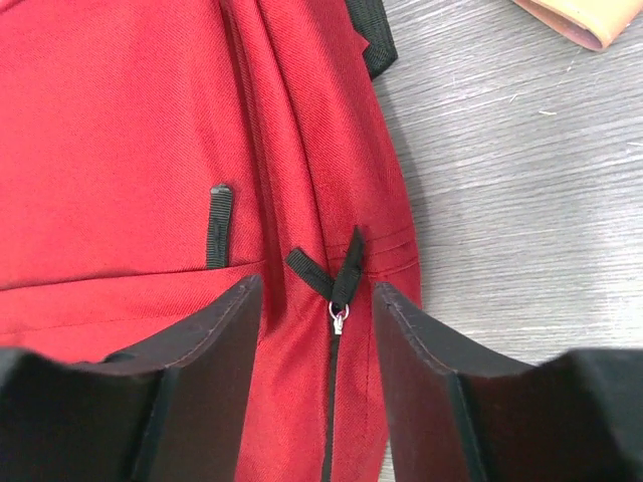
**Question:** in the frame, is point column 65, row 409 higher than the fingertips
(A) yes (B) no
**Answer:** B

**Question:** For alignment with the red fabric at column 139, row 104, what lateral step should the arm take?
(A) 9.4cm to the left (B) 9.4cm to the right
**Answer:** A

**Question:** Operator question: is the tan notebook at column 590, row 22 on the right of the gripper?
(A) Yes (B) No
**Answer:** A

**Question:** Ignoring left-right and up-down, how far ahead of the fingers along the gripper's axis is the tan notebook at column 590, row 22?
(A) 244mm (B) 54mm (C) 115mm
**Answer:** C

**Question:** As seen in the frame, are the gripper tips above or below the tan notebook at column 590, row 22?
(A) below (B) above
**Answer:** A

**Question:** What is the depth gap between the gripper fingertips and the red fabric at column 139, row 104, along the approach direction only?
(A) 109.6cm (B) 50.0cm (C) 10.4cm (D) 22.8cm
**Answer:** C

